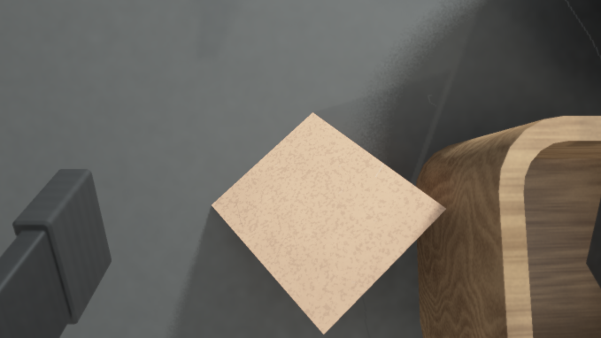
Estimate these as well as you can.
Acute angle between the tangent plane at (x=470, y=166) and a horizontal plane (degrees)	90
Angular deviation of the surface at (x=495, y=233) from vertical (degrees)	0
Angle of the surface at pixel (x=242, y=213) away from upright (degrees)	46
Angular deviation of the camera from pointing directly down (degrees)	7
